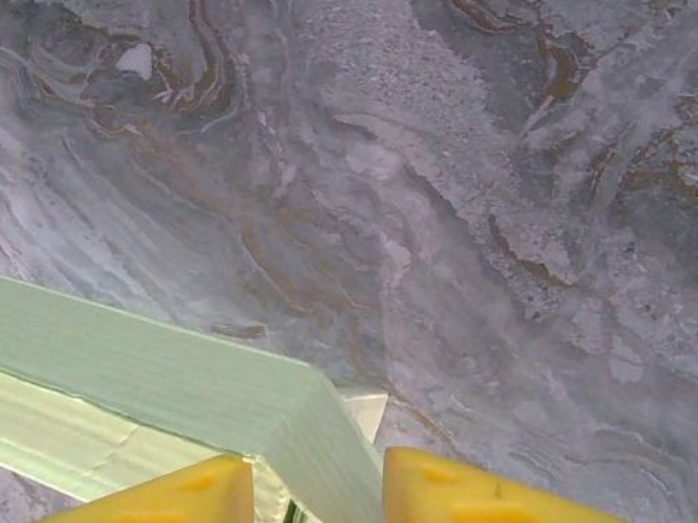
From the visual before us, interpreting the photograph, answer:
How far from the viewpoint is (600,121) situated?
0.23 meters

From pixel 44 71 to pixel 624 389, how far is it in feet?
1.01

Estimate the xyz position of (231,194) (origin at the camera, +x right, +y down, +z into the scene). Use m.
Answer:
(-0.053, -0.030, 0.247)

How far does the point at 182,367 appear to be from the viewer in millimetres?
116

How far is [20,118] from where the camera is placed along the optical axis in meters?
0.28

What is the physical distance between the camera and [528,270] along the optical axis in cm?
21.9

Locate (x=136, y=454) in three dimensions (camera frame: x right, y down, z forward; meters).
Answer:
(-0.047, 0.043, 0.120)

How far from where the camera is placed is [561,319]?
0.700 feet

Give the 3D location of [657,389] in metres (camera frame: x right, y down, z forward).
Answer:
(0.110, 0.046, 0.203)

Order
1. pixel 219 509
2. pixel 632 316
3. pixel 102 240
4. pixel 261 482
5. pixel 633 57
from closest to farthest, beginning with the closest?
pixel 219 509, pixel 261 482, pixel 632 316, pixel 633 57, pixel 102 240

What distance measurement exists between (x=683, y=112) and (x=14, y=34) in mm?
325

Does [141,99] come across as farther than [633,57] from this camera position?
Yes

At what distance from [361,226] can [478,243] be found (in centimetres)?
4.8

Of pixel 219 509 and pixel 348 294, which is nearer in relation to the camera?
pixel 219 509

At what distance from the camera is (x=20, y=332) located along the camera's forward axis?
122 millimetres

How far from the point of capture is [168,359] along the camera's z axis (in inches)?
4.66

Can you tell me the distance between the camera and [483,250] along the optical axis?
0.22 m

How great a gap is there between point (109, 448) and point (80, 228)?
164mm

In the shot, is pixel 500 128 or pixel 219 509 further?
pixel 500 128

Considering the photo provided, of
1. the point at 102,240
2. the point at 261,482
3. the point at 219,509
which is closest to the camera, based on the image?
the point at 219,509

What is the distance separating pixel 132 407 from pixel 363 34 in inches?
8.09

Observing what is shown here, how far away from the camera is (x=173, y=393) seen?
10.9 centimetres

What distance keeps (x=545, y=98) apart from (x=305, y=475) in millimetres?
190
